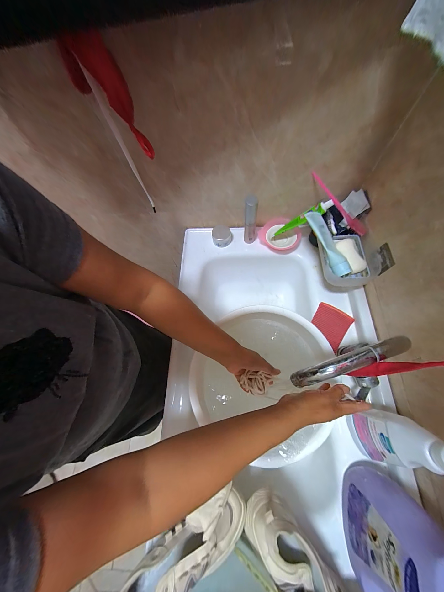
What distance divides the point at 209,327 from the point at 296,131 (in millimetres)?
426

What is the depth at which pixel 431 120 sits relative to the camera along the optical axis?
1.043 feet

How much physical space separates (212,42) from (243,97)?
0.099 meters

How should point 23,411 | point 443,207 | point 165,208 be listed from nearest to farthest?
1. point 23,411
2. point 443,207
3. point 165,208

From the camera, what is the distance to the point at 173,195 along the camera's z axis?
1.807ft

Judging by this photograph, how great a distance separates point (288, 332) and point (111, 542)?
46.7 cm

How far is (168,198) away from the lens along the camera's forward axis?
558 mm

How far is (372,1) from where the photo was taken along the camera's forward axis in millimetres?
262

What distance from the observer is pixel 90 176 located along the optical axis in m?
0.508

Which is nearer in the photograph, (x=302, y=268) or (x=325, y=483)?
(x=325, y=483)

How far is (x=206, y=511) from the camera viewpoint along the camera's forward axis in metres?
0.338

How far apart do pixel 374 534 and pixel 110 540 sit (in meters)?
0.367

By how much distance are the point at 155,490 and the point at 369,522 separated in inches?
13.22

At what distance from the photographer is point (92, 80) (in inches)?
11.75

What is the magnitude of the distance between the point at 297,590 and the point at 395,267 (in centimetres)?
58.3

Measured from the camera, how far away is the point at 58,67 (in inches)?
12.80

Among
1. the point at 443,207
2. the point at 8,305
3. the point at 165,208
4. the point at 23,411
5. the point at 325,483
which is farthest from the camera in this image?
the point at 165,208

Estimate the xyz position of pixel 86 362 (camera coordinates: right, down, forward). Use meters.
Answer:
(-0.187, 0.091, 0.272)

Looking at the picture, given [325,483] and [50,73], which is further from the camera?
[325,483]

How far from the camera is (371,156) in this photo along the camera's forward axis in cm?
44.7

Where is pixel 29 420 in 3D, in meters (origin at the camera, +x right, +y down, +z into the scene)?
(-0.206, 0.134, 0.212)

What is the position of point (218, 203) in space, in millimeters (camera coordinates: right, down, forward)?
(-10, -268, 574)

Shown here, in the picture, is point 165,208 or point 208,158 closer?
point 208,158
